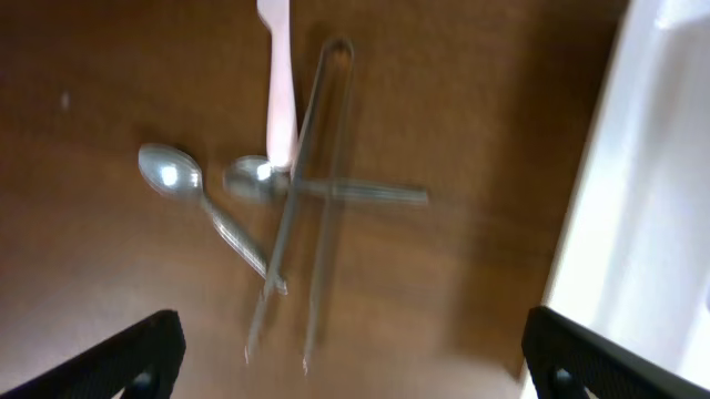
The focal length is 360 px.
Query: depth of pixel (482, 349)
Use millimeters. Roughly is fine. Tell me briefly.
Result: Looking through the camera, pixel (482, 349) is about 265 mm away.
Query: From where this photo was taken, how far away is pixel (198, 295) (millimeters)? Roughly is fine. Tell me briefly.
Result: The distance from the camera to pixel (198, 295) is 258 mm.
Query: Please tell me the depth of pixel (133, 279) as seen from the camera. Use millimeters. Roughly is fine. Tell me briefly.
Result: From the lens, pixel (133, 279) is about 256 mm away.
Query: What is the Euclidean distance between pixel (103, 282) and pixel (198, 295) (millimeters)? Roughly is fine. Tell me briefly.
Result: As the crow flies, pixel (103, 282) to pixel (198, 295) is 68 mm.
